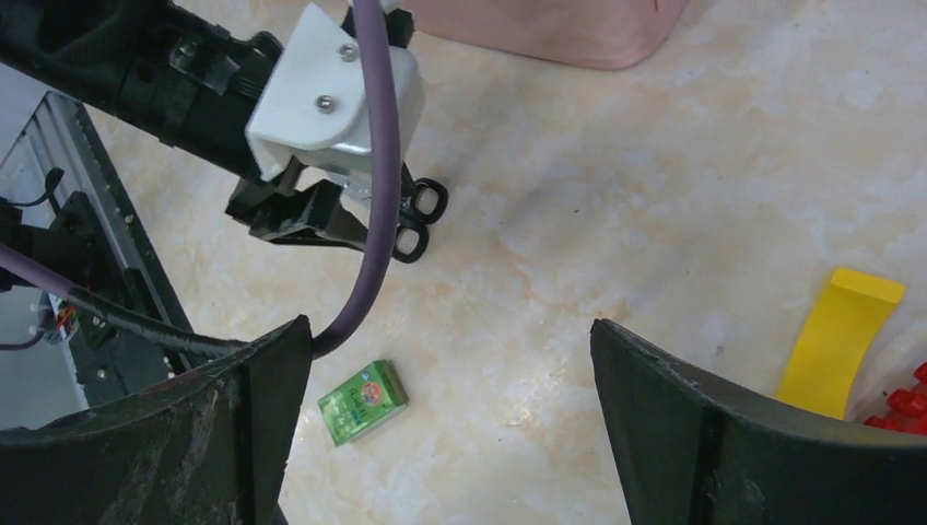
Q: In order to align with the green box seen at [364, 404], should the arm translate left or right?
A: Left.
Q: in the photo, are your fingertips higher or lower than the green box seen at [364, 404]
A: Higher.
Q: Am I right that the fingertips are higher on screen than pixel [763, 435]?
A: Yes.
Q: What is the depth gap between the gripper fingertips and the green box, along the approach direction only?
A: About 0.053 meters.
